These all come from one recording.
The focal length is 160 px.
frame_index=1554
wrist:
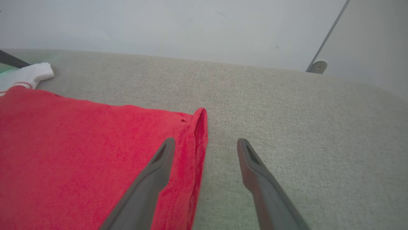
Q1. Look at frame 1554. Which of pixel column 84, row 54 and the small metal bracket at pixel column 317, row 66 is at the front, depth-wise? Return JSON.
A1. {"result": "pixel column 84, row 54"}

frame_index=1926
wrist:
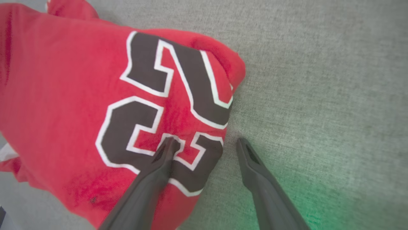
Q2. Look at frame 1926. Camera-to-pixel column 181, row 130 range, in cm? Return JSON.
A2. {"result_cm": 9.2}

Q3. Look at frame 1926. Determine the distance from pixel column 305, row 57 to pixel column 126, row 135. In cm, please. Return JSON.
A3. {"result_cm": 11.5}

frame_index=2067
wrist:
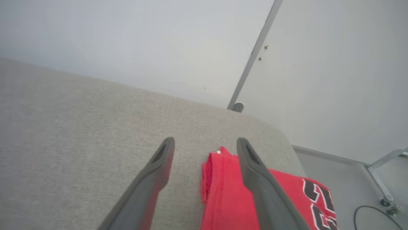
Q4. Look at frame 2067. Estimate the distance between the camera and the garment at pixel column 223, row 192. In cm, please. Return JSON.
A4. {"result_cm": 20.3}

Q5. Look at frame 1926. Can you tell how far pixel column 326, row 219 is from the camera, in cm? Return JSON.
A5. {"result_cm": 7.6}

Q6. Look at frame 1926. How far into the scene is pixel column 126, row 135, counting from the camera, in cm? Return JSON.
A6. {"result_cm": 8.9}

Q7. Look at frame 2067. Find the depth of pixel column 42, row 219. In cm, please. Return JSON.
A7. {"result_cm": 15.2}

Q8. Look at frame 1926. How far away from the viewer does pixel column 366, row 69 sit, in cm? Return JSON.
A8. {"result_cm": 8.3}

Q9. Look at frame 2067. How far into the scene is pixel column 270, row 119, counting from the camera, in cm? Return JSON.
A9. {"result_cm": 68.4}

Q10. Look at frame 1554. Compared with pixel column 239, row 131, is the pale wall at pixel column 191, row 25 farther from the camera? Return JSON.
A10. {"result": true}

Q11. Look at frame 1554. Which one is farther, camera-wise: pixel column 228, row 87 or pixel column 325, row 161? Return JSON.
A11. {"result": "pixel column 228, row 87"}

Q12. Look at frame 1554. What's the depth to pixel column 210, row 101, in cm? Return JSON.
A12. {"result_cm": 22.1}

